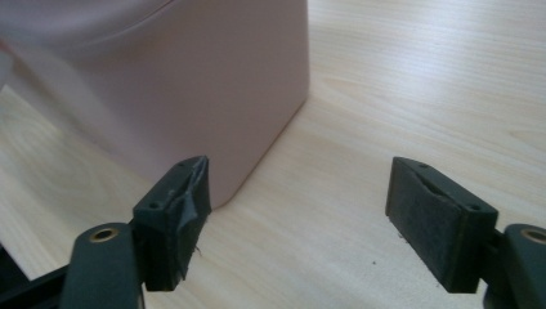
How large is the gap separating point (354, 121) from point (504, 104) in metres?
0.110

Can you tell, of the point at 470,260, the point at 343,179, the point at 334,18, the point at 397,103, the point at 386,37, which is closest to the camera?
the point at 470,260

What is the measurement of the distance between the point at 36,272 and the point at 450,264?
23.3 cm

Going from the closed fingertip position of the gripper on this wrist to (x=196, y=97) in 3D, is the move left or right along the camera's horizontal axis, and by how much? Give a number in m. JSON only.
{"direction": "left", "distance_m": 0.046}

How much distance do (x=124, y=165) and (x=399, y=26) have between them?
29.7 cm

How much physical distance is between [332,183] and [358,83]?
0.106 m

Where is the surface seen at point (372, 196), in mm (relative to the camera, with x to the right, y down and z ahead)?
(64, 26, 178)

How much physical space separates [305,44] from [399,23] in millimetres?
152

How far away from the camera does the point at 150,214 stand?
0.217ft

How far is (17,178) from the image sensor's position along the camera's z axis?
236 mm

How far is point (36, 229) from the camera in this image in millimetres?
202

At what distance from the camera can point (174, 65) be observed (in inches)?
4.71

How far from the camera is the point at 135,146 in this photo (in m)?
0.146

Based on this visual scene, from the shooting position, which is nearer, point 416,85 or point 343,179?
point 343,179

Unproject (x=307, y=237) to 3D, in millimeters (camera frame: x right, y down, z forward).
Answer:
(21, 49, 168)

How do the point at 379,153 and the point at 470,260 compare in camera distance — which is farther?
the point at 379,153

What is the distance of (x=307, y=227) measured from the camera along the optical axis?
171 millimetres

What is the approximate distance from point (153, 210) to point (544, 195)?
0.211 metres

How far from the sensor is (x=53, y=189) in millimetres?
222

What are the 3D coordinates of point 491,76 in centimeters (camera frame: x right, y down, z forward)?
(18.0, -6.4, 22.7)

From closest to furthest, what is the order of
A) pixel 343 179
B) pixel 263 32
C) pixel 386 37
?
pixel 263 32
pixel 343 179
pixel 386 37

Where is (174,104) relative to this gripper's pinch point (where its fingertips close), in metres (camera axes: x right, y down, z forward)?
(-0.054, -0.032, 0.017)

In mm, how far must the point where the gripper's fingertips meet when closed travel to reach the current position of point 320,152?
96

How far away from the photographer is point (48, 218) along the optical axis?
20.6 centimetres

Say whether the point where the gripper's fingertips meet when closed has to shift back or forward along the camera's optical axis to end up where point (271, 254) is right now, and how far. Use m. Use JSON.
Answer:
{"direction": "forward", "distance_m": 0.053}

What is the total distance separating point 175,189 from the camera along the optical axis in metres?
0.075

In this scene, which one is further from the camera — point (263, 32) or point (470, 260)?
point (263, 32)
